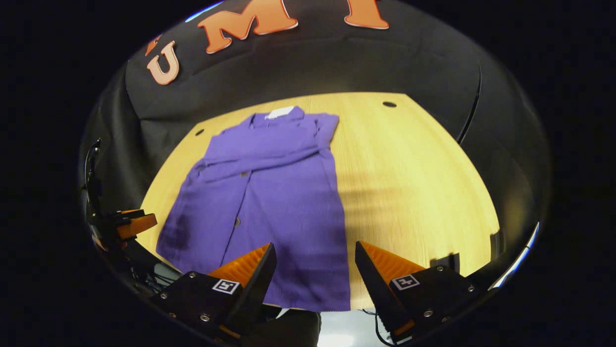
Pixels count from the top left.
The distance between the lens and point (x=380, y=148) is 33.7 cm.
Going straight from point (x=257, y=89) to point (x=285, y=113) covers 24.0 cm.
The z-distance from the camera to point (x=416, y=147) is 31.9 cm.
From the viewpoint of this photo, point (x=281, y=112) is 52.3 cm away.
The distance between the lens and point (x=257, y=89) is 58.0 cm.
Point (x=431, y=211) appears at a camera distance of 21.1 cm.
The distance from the camera to point (x=419, y=135) comes out to 35.1 cm.
